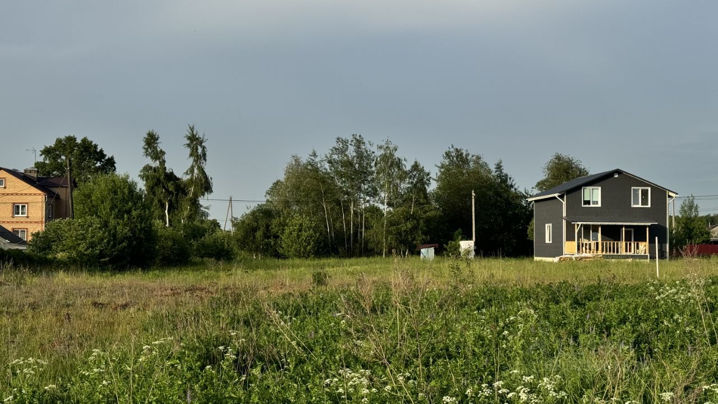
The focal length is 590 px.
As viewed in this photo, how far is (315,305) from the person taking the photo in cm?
943

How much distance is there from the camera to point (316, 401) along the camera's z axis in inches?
168

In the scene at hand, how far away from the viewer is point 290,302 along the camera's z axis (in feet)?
32.4

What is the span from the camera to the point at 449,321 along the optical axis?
7.31 m

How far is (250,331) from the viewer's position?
7.80m

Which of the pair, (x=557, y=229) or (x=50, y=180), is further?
(x=50, y=180)

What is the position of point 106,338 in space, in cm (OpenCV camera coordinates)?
(-345, 187, 811)

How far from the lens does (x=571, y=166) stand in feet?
202

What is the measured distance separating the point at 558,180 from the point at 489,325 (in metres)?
57.2

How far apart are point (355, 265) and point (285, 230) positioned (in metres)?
15.1

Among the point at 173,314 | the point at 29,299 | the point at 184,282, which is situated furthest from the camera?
the point at 184,282

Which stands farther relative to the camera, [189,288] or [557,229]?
[557,229]

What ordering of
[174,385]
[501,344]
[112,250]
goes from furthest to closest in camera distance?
[112,250]
[501,344]
[174,385]

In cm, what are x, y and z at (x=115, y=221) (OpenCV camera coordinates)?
(-1104, 90, 2691)

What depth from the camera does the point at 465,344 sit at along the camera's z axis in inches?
236

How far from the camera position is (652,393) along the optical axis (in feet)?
14.1

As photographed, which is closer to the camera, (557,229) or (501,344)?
(501,344)

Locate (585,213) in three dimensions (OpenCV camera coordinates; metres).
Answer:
(14.01, 0.71, 36.69)

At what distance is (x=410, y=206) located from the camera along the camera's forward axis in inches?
1800

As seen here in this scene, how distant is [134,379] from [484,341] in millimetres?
3382

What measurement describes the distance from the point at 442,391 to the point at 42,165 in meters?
69.7

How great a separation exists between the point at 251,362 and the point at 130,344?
78.1 inches

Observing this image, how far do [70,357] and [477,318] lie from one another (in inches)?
193
